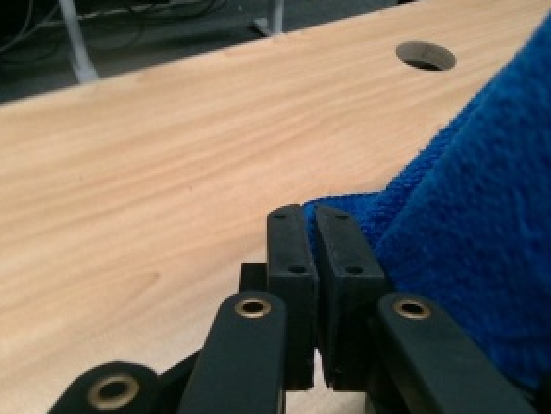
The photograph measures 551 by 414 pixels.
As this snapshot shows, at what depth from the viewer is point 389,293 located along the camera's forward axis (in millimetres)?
78

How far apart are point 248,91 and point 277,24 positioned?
1.489 meters

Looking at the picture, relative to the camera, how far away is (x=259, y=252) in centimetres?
21.0

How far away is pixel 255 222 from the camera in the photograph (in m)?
0.223

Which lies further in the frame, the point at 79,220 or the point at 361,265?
the point at 79,220

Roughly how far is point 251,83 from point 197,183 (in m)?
0.110

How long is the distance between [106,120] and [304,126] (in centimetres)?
12.9

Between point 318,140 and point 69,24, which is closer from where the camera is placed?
point 318,140

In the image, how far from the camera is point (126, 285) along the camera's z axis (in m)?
0.192

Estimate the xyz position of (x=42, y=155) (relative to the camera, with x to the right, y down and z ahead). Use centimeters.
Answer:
(-13.7, -3.0, 24.7)

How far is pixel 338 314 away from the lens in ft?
0.258

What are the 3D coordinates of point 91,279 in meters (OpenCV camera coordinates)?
(-0.085, 0.033, 0.193)

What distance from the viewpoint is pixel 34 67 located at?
1476 millimetres

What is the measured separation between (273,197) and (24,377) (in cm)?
14.3

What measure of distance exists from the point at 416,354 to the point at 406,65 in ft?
1.074

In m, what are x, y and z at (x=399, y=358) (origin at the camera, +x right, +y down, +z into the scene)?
(0.018, 0.022, 0.062)

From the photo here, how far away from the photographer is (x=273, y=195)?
9.36 inches

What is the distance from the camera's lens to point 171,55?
5.234 ft

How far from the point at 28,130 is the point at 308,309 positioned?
25.2 cm

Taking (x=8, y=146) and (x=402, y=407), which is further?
(x=8, y=146)

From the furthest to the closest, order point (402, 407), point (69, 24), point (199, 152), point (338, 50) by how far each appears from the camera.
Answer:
point (69, 24)
point (338, 50)
point (199, 152)
point (402, 407)

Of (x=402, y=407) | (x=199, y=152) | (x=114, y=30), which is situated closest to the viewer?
(x=402, y=407)

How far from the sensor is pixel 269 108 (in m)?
0.294
